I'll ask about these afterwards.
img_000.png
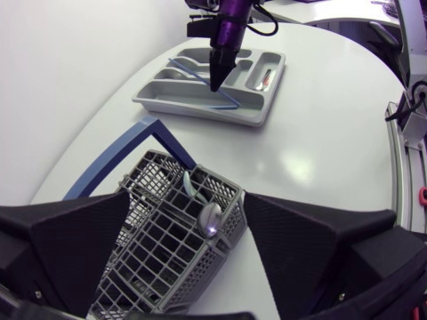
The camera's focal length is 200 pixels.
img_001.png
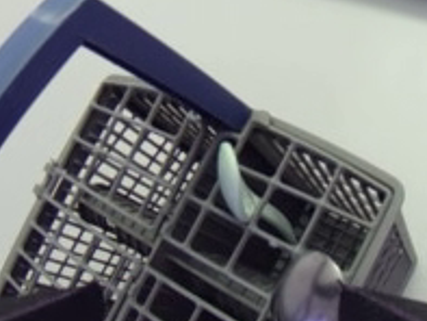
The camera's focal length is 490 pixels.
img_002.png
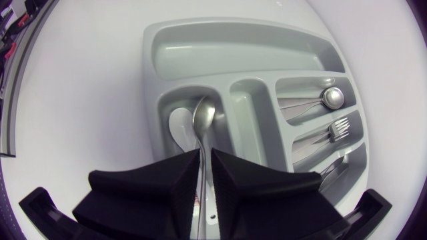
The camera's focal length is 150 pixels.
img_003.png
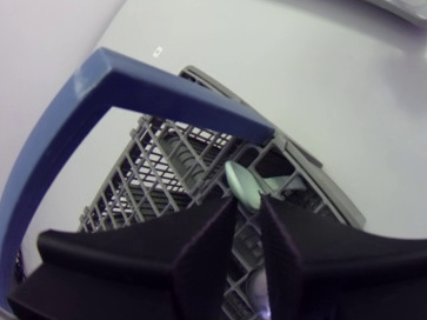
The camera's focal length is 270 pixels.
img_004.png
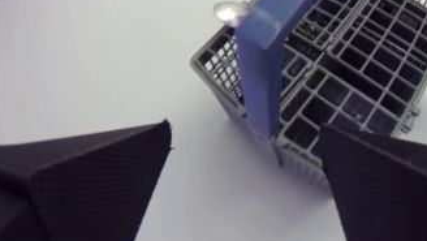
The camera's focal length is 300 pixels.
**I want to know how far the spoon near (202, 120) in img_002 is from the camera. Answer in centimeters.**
Roughly 13.0 cm

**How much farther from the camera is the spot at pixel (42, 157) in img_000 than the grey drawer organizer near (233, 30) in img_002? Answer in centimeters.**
32.5 cm

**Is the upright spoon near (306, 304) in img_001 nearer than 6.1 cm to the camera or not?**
Nope

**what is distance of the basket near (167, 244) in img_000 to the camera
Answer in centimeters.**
Roughly 19.1 cm

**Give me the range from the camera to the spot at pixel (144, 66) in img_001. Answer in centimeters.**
Roughly 13.5 cm

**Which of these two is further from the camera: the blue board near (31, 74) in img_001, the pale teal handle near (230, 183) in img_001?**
The pale teal handle

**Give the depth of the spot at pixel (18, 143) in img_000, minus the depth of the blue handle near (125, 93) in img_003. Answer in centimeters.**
34.1 cm

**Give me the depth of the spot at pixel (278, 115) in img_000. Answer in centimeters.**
Roughly 40.6 cm

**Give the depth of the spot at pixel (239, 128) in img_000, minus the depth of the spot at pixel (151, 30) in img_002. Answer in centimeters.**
26.7 cm

